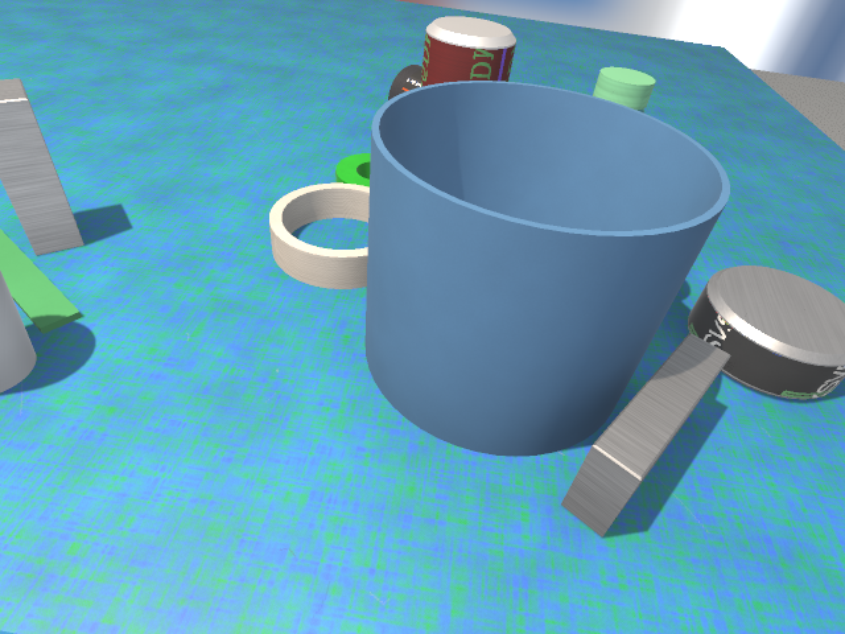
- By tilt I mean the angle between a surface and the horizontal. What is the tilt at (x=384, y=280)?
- 90°
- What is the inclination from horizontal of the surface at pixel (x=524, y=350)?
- 90°
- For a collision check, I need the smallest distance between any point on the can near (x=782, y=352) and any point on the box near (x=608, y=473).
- 42 millimeters
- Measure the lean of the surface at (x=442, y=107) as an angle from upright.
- 0°
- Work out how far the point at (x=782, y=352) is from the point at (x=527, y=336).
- 167 millimeters
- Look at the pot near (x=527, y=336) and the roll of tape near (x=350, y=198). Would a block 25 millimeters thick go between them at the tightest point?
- No
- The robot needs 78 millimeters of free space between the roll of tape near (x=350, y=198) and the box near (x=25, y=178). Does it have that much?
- Yes
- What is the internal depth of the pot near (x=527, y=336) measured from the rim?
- 115 millimeters
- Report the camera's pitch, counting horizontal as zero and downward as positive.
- 41°
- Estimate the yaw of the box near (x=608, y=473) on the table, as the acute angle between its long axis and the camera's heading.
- 39°
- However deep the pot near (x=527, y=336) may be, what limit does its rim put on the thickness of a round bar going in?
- 139 millimeters
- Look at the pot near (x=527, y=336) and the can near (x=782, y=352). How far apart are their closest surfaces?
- 51 millimeters
